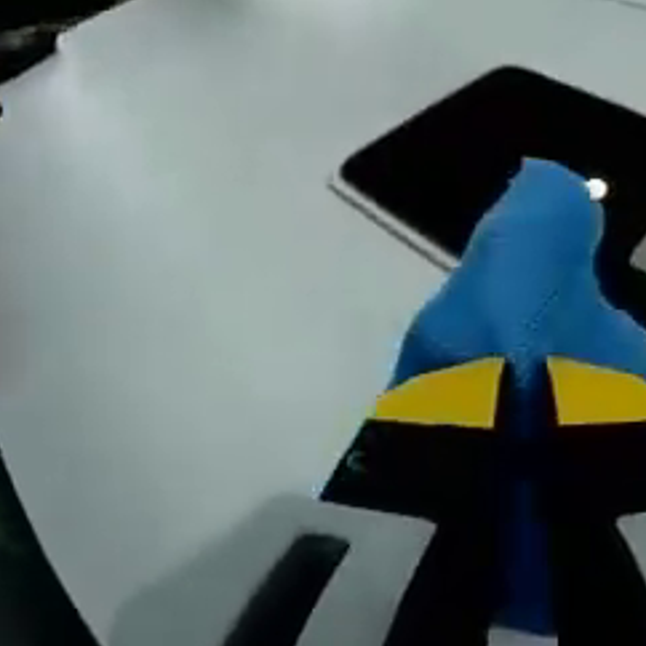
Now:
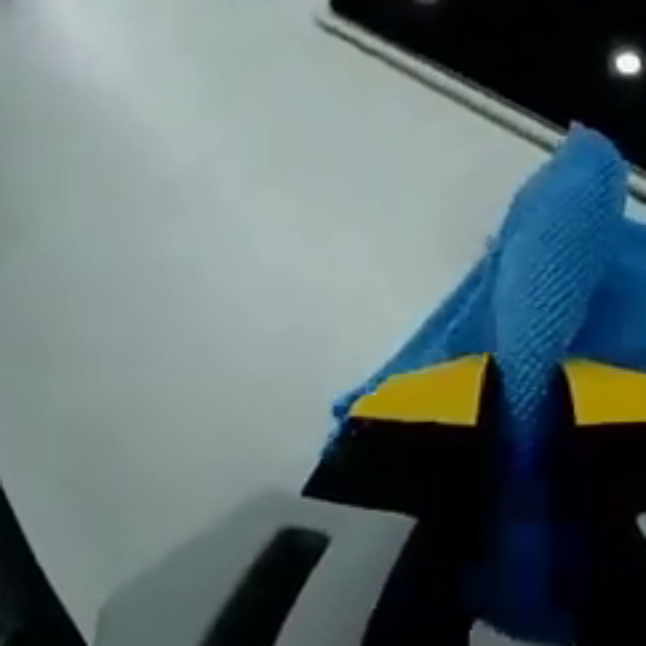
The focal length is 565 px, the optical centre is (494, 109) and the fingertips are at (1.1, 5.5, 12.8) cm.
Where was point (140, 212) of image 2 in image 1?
[171, 341]
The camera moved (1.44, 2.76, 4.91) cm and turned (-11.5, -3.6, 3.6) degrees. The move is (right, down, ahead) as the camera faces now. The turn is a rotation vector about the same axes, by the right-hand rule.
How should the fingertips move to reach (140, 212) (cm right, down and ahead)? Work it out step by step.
In image 1: (171, 341)
Lens distortion: significant, but it mostly cancels in the depth
Corrected for the turn = (171, 341) rotated by (11.5, 3.6, -3.6) degrees = (244, 229)
Shift in x = 244 - 140 = 104 px
Pixels from centre = 244 - 494 = -250 px
Depth = (focal length * move right - pixels from centre * move ahead) / shift = (565 * 1.44 - (-250) * 4.91) / 104 = (813.6 - (-1227.5)) / 104 = 2041.1 / 104 = 19.6 cm
Right of the camera ~ -14.5 cm
Down from the camera ~ 4.2 cm
From the fingertips = (right, down, depth) - fingertips = (-14.5, 4.2, 19.6) - (1.1, 5.5, 12.8) = (-15.6, -1.3, 6.8) cm
Is that point where the fingertips would close? no
